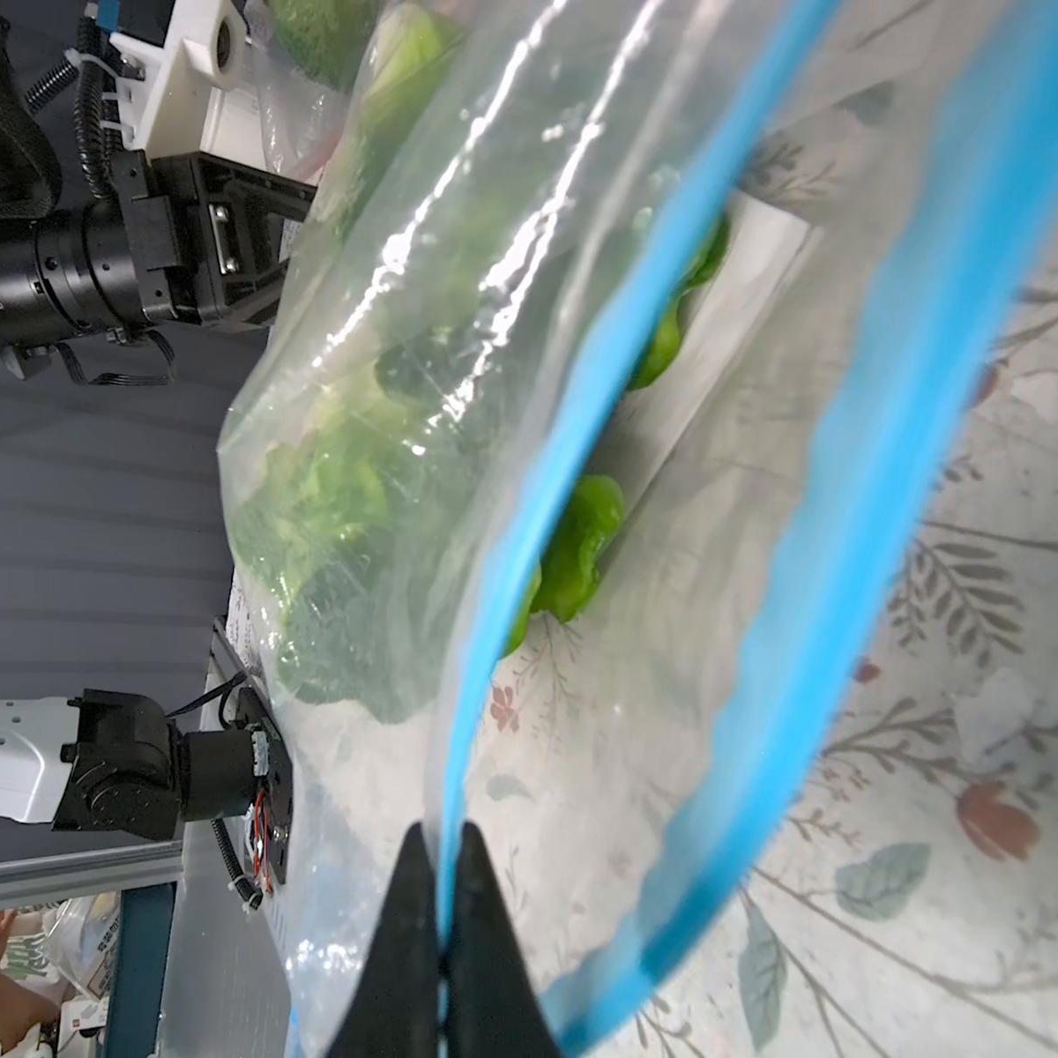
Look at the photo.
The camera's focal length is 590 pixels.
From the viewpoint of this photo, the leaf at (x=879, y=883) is 5.0 inches away.
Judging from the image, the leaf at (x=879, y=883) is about 0.8 inches long.
